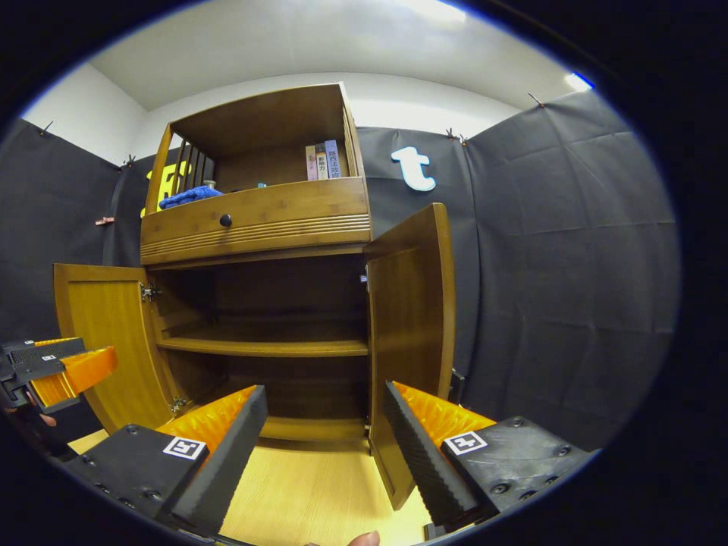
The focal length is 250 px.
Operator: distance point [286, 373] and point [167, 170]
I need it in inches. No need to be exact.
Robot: 46
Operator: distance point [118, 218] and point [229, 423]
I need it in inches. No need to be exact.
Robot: 58
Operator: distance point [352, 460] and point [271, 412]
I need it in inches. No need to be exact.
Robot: 11
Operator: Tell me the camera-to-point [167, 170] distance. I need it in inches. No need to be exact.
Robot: 30
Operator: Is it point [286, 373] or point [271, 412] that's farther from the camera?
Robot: point [286, 373]
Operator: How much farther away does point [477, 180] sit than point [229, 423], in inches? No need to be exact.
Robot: 42
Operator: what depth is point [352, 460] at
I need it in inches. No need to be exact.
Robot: 17
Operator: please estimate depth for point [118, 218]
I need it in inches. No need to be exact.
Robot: 30
